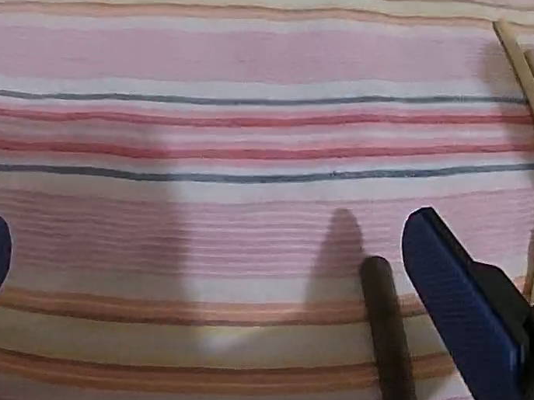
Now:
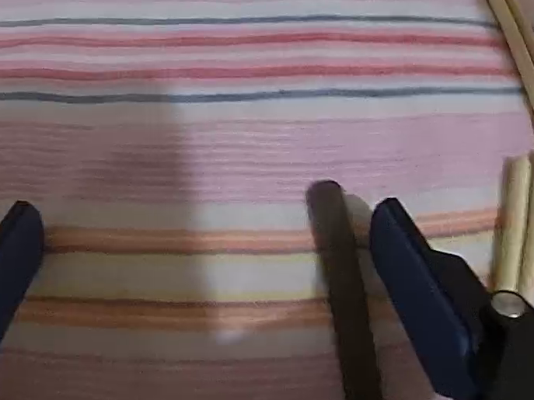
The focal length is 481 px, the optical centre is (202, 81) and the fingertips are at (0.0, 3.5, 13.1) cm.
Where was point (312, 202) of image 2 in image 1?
[363, 276]
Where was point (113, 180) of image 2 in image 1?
[160, 255]
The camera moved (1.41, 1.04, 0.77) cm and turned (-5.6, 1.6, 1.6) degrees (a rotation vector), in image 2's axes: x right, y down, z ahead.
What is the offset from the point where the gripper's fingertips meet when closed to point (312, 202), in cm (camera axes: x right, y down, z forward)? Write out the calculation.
Match in image 1: (363, 276)
Lens distortion: too large to triangulate
Depth ≈ 12.4 cm
Right of the camera ≈ 2.9 cm
Down from the camera ≈ 3.3 cm
From the fingertips = (right, down, depth) - fingertips = (2.9, 3.3, 12.4) - (0.0, 3.5, 13.1) = (2.9, -0.2, -0.7) cm
Between the fingers? maybe
